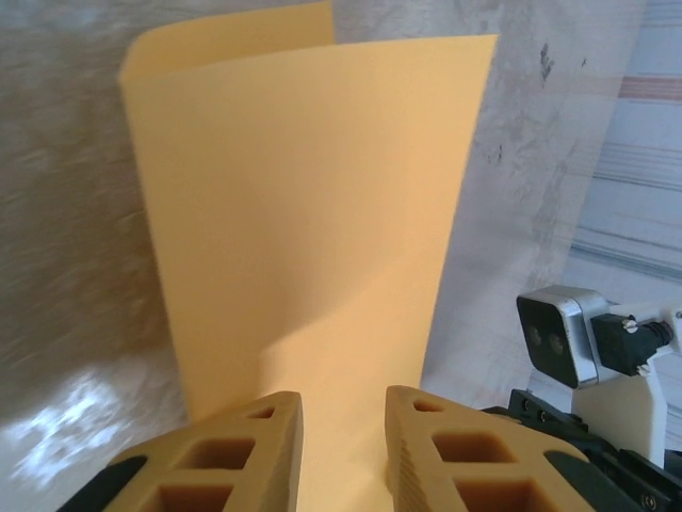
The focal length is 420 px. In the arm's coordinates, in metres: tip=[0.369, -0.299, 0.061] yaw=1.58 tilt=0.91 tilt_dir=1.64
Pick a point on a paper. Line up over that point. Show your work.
Paper: pixel (309, 213)
Where the gripper would land: (235, 344)
Gap right in the image ≈ 0.029 m
Gap up in the image ≈ 0.031 m
Image right, in the arm's axes = (cos(yaw), sin(yaw)) = (cos(1.58), sin(1.58)) = (-0.009, 1.000)
Image up, in the arm's axes = (-sin(yaw), cos(yaw)) = (-1.000, -0.009)
Move = gap right · image right + gap up · image up = 0.029 · (-0.009, 1.000) + 0.031 · (-1.000, -0.009) = (-0.031, 0.029) m
Goal = tip + move = (0.369, -0.299) + (-0.031, 0.029) = (0.338, -0.270) m
Distance to move = √((-0.031)² + 0.029²) = 0.042 m
Already lined up (within 0.02 m)? 0.042 ≥ 0.02, so no
